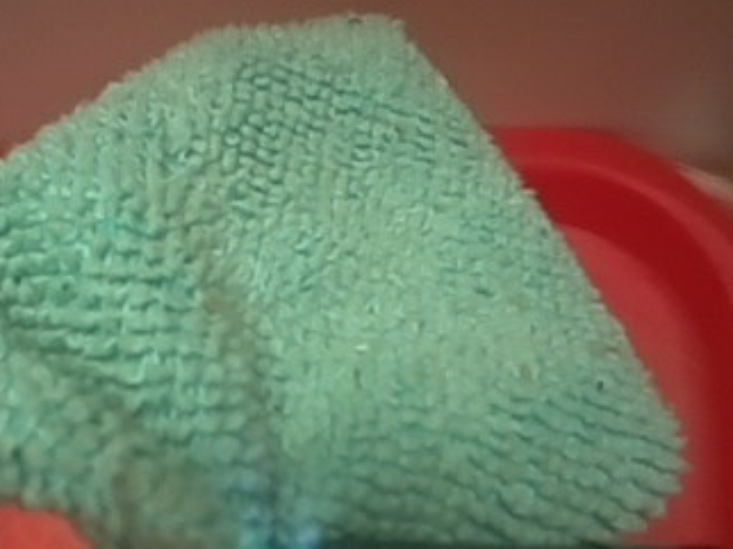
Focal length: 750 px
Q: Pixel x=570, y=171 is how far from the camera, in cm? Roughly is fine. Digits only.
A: 19
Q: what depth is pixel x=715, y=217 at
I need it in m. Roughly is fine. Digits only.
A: 0.18
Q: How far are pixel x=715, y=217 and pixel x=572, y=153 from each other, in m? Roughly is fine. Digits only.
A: 0.03
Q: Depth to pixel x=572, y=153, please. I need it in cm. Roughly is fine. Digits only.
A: 19
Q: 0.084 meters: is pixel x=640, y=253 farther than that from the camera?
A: yep
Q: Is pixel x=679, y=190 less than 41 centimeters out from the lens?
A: yep
